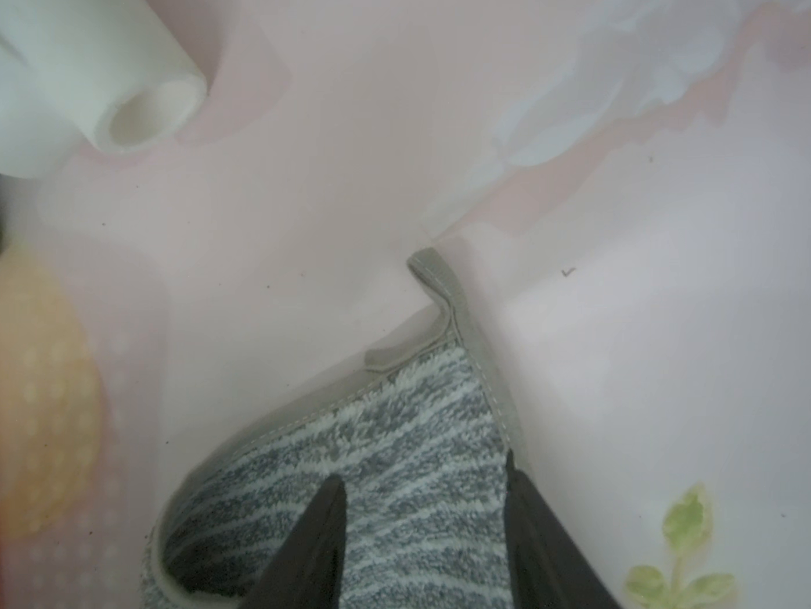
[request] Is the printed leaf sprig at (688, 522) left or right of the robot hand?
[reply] right
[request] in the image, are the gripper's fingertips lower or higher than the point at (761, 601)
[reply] higher
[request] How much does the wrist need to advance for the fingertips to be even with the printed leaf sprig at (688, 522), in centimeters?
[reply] 3.2cm
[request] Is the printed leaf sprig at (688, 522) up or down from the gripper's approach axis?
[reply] down
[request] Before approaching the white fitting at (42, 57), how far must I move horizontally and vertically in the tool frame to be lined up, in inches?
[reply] left by 3.7in / up by 3.5in
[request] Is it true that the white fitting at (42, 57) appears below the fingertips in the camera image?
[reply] no
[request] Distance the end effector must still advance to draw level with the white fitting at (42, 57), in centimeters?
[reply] 4.3cm
